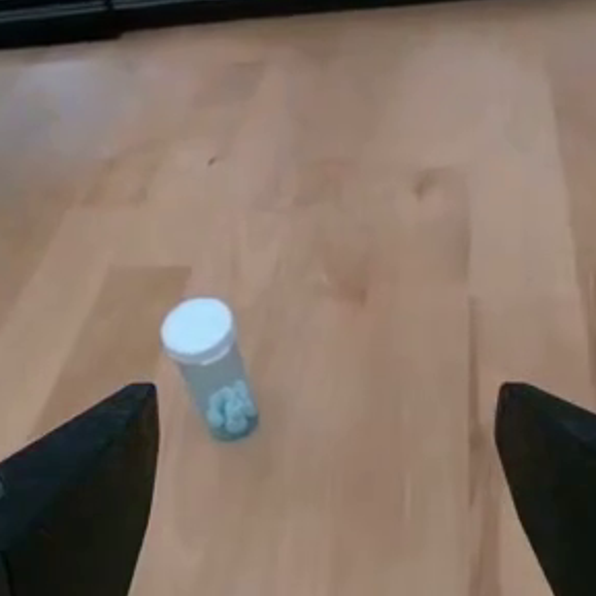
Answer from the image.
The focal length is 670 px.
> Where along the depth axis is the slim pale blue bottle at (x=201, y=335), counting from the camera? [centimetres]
23.6 centimetres
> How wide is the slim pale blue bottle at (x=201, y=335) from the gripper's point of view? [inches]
0.9 inches
